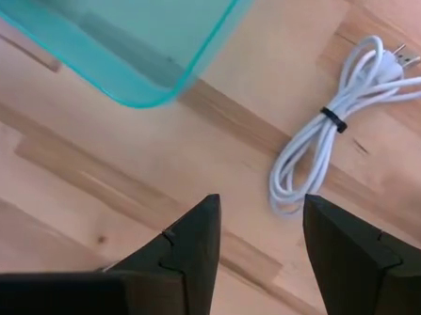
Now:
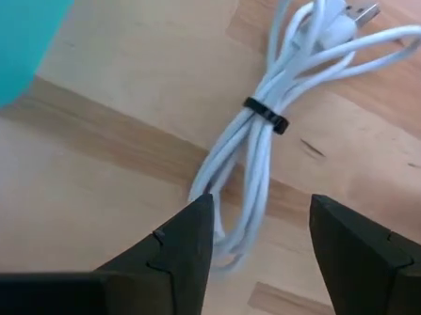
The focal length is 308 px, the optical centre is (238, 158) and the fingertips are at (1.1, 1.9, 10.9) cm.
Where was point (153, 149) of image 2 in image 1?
[258, 131]
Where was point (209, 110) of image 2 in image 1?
[297, 111]
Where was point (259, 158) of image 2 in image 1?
[324, 147]
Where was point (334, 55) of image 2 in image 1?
[385, 88]
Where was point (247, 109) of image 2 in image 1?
[322, 114]
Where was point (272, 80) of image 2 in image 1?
[341, 98]
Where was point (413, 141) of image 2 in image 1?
out of view
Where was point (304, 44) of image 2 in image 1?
[366, 79]
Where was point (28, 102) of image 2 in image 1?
[190, 92]
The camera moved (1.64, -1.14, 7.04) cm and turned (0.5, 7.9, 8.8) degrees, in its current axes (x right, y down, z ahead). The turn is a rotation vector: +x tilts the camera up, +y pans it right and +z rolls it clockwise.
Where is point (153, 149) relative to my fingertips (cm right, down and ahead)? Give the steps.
In image 1: (258, 131)
Lens distortion: small
Corrected for the turn = (258, 131) rotated by (-0.5, -7.9, -8.8) degrees = (211, 134)
Disparity in x = 211 - 153 = 58 px
Pixels from centre = 211 - 238 = -27 px
Depth = (focal length × move right - pixels from centre × move ahead) / disparity = (308 × 1.64 - (-27) × 7.04) / 58 = (505.12 - (-190.08)) / 58 = 695.2 / 58 = 12.0 cm
Right of the camera = (x - centre x) × depth / focal length = (153 - 238) × 12.0 / 308 = -3.3 cm
Down from the camera = (y - centre y) × depth / focal length = (149 - 158) × 12.0 / 308 = -0.4 cm
Offset = (right, down, depth) - fingertips = (-3.3, -0.4, 12.0) - (1.1, 1.9, 10.9) = (-4.4, -2.3, 1.1) cm
Between the fingers? no
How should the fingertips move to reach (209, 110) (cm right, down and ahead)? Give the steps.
In image 1: (297, 111)
Lens distortion: small
Corrected for the turn = (297, 111) rotated by (-0.5, -7.9, -8.8) degrees = (246, 109)
Disparity in x = 246 - 209 = 37 px
Pixels from centre = 246 - 238 = 8 px
Depth = (focal length × move right - pixels from centre × move ahead) / disparity = (308 × 1.64 - 8 × 7.04) / 37 = (505.12 - 56.32) / 37 = 448.8 / 37 = 12.1 cm
Right of the camera = (x - centre x) × depth / focal length = (209 - 238) × 12.1 / 308 = -1.1 cm
Down from the camera = (y - centre y) × depth / focal length = (110 - 158) × 12.1 / 308 = -1.9 cm
Offset = (right, down, depth) - fingertips = (-1.1, -1.9, 12.1) - (1.1, 1.9, 10.9) = (-2.2, -3.8, 1.2) cm
Between the fingers? no
